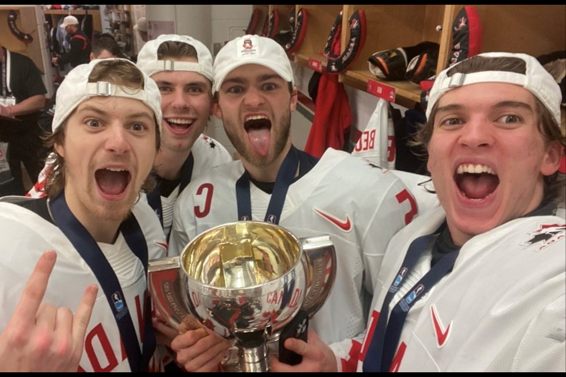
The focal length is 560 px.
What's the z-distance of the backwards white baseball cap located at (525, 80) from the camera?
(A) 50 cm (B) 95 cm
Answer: (B)
